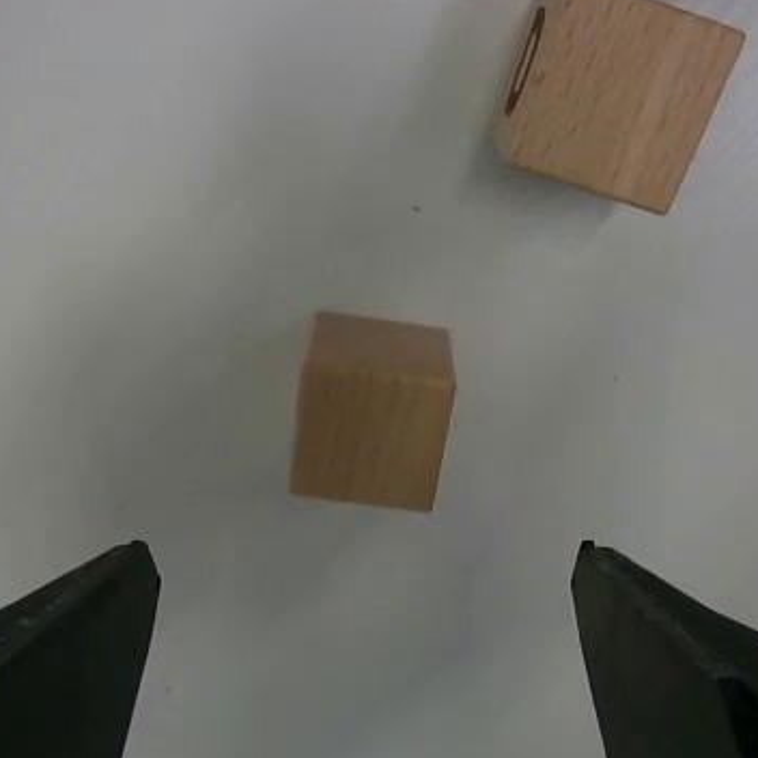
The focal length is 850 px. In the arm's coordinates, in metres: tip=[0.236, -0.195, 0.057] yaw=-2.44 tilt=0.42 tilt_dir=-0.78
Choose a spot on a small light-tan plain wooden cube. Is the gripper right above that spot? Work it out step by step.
Small light-tan plain wooden cube: pixel (373, 410)
Spot straight below the gripper: (368, 502)
Offset right in the picture ~ 0.001 m
Offset up in the picture ~ 0.020 m
Picture right, in the arm's axes = (cos(yaw), sin(yaw)) = (cos(-2.44), sin(-2.44)) = (-0.764, -0.645)
Picture up, in the arm's axes = (-sin(yaw), cos(yaw)) = (0.645, -0.764)
Move = offset right * picture right + offset up * picture up = 0.001 * (-0.764, -0.645) + 0.020 * (0.645, -0.764) = (0.012, -0.016) m
New position = tip + move = (0.236, -0.195) + (0.012, -0.016) = (0.248, -0.211) m
Length of the move = sqrt(0.012**2 + (-0.016)**2) = 0.02000 m
Lined up (within 0.02 m)? 0.02000 >= 0.02, so no
